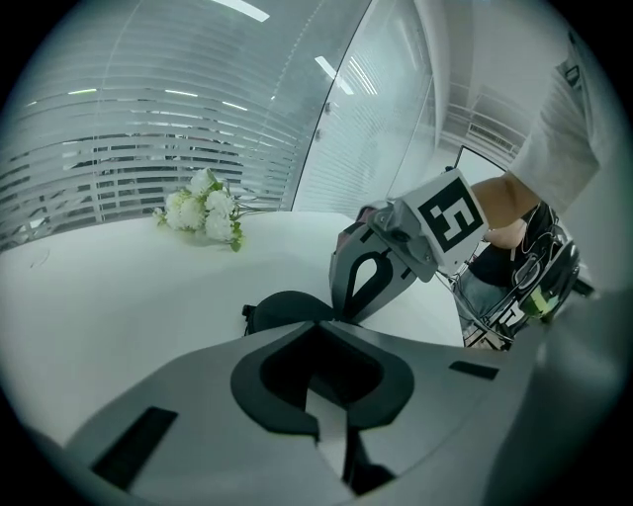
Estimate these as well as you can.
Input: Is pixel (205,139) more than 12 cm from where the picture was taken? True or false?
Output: True.
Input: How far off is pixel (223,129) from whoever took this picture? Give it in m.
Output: Pixel (223,129) sits about 0.247 m away.
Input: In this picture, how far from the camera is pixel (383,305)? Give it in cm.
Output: It's 16.1 cm away.
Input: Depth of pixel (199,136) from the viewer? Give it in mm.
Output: Pixel (199,136) sits about 221 mm away.
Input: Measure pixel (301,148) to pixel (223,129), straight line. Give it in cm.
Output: I get 24.3 cm.
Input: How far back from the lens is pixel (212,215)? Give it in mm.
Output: Looks like 198 mm.
